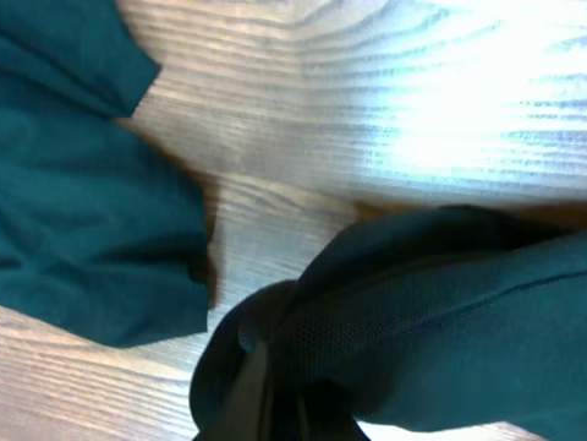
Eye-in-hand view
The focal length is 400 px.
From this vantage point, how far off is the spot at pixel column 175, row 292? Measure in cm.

around 26.5 centimetres

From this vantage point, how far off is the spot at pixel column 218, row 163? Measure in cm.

around 27.0 centimetres

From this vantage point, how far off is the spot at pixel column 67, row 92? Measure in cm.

around 24.6 centimetres

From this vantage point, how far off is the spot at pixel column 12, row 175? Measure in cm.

around 24.0 centimetres

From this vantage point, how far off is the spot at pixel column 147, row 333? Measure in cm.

around 27.9 centimetres

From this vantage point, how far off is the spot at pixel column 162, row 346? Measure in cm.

around 30.7 centimetres

